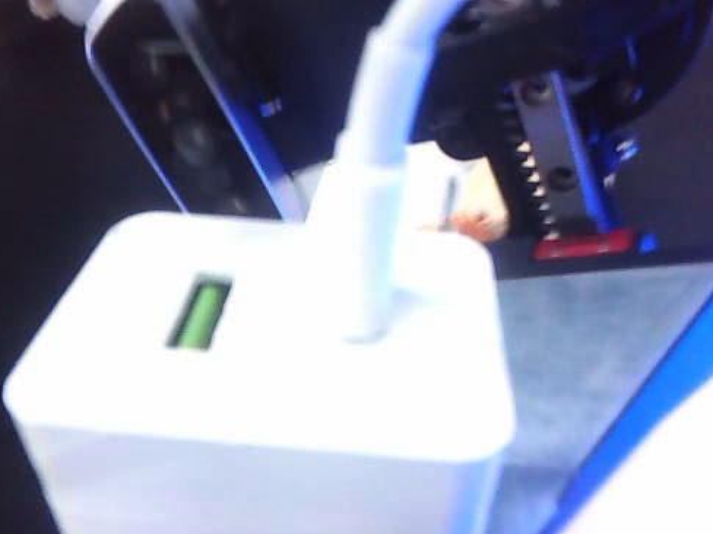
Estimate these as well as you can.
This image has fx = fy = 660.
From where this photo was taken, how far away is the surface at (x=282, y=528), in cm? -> 6.3 centimeters
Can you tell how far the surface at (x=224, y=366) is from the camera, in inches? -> 2.4 inches
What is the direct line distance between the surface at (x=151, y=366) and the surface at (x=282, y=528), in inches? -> 0.8 inches
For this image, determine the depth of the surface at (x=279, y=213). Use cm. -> 17.2 centimeters
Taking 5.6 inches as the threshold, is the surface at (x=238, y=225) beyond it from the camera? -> No
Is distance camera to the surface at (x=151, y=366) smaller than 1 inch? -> No
